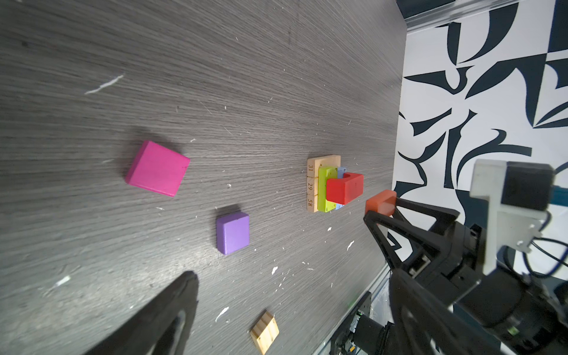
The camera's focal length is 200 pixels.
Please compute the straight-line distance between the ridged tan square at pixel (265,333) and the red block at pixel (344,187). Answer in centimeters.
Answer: 19.3 cm
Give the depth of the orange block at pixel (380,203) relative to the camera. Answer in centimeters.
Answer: 23.1 cm
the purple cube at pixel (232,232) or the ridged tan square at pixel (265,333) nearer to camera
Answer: The purple cube
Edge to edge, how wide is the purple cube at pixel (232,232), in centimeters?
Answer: 3.2 cm
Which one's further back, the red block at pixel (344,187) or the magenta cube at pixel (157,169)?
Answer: The red block
